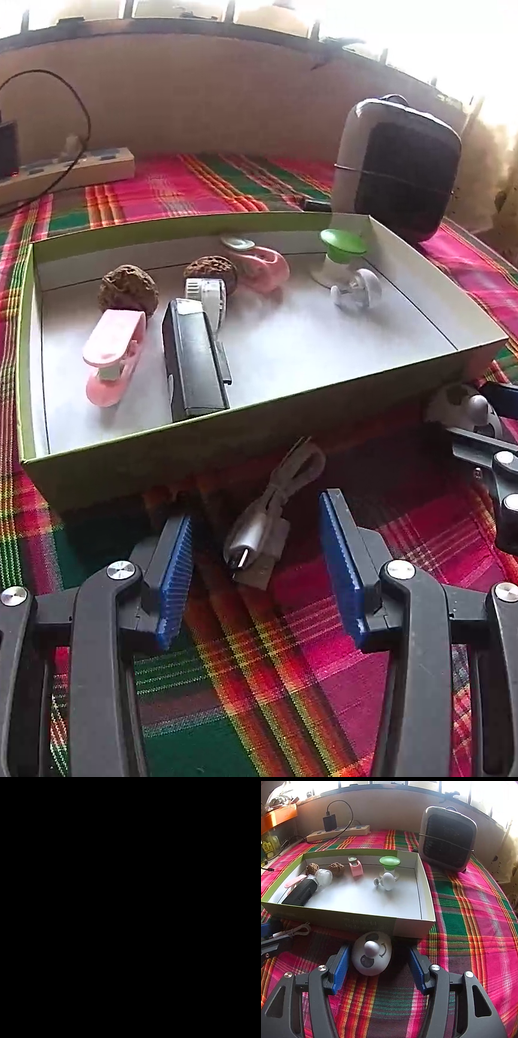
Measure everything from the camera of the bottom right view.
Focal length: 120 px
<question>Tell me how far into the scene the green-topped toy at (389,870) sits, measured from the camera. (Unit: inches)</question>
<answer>7 in or so.</answer>
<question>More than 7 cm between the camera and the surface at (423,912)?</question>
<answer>Yes</answer>
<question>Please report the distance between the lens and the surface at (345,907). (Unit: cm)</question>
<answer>About 15 cm from the camera.</answer>
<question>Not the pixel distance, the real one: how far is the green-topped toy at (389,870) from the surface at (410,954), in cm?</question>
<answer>It comes to 13 cm.</answer>
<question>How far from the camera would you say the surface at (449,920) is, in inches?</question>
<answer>Depth: 6 in.</answer>
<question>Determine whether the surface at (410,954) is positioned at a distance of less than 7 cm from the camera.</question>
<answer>No</answer>
